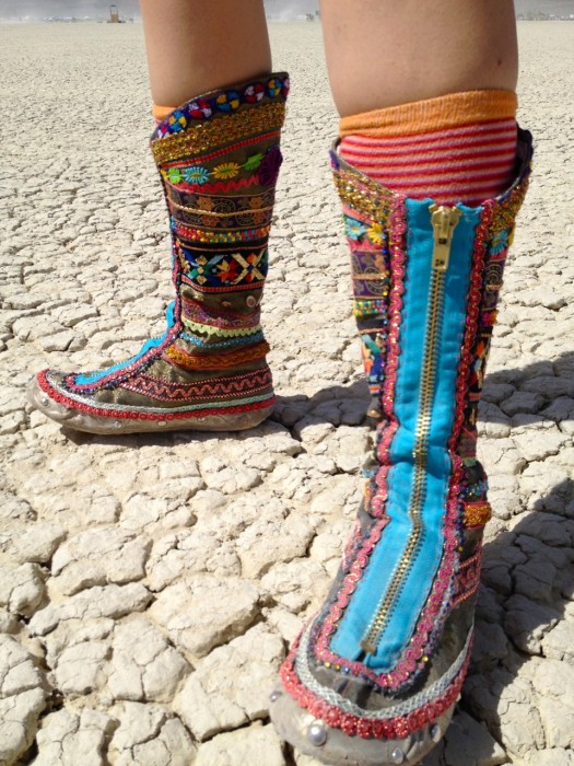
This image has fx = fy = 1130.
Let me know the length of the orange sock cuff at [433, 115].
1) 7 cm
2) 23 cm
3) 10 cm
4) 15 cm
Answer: 3
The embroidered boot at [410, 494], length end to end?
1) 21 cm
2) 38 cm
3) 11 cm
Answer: 2
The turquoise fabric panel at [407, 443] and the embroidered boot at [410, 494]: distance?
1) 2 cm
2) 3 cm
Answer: 2
